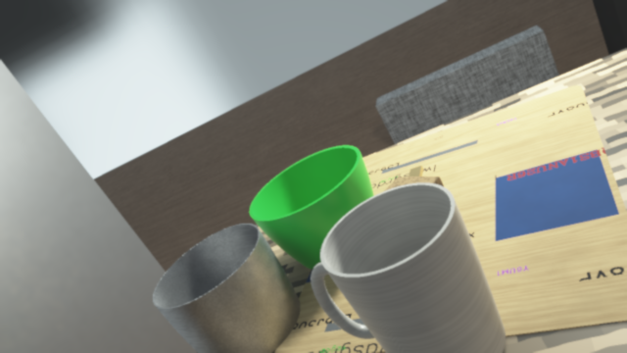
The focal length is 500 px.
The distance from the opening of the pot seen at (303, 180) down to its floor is 3.1in.
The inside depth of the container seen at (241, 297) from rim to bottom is 3.4in.
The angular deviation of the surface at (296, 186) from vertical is 9 degrees.
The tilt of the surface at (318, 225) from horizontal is 81 degrees.
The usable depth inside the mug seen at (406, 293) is 4.0in.
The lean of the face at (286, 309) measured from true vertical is 6 degrees.
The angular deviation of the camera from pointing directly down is 70 degrees.
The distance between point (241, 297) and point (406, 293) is 7.4in.
